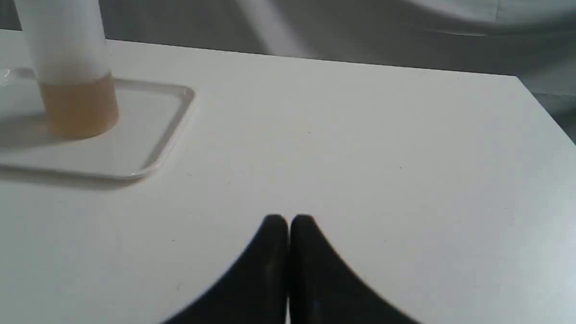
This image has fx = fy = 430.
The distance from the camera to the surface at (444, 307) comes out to 33.0 cm.
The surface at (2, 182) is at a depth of 39.4 cm.
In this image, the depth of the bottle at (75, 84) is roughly 42.7 cm.
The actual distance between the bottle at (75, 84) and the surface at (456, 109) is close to 49.2 cm.
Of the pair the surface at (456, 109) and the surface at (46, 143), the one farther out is the surface at (456, 109).
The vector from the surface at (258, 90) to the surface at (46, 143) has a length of 27.0 cm.
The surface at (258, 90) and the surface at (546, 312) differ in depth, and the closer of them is the surface at (546, 312).
